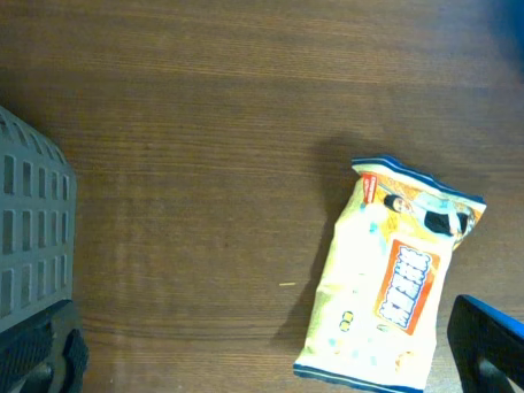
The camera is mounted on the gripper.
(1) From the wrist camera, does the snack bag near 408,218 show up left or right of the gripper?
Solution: right
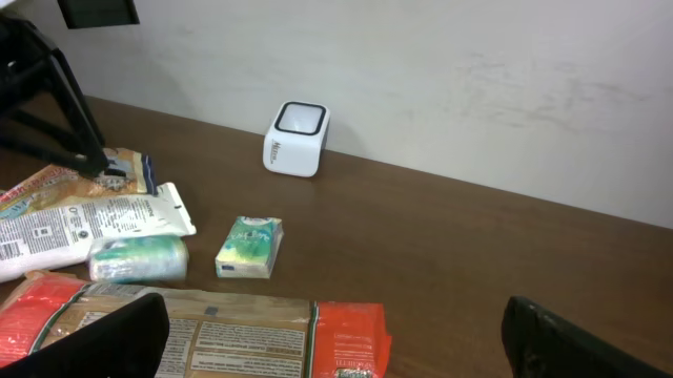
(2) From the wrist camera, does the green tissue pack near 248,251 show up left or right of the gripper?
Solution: left
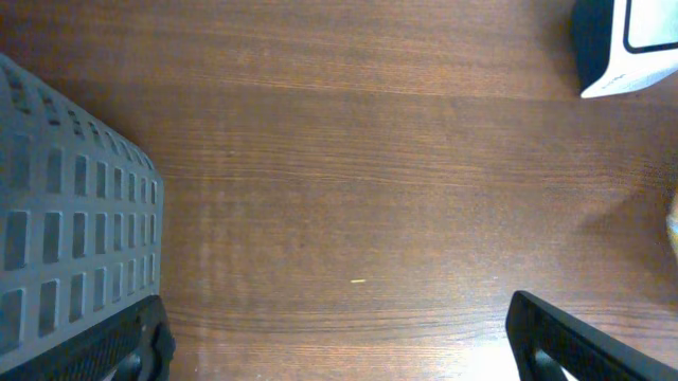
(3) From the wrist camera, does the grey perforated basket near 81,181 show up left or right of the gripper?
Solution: left
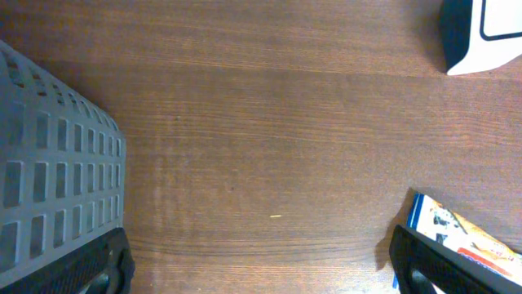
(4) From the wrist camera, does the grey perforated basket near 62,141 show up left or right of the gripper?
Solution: left
